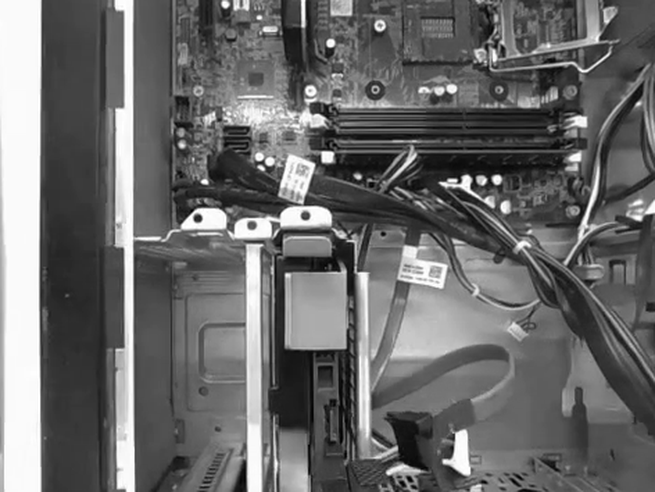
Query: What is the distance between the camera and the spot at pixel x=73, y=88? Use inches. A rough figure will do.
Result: It's about 7 inches away.
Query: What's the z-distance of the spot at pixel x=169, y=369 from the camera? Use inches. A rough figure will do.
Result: 13 inches or so.
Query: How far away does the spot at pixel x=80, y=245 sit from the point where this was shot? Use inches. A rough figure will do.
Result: Roughly 7 inches from the viewpoint.
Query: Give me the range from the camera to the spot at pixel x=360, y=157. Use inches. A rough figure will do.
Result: Somewhere near 12 inches.
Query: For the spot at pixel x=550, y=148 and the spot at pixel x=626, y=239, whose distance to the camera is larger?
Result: The spot at pixel x=550, y=148 sits farther back.
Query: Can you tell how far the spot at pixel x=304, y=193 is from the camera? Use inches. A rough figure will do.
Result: The spot at pixel x=304, y=193 sits about 10 inches away.
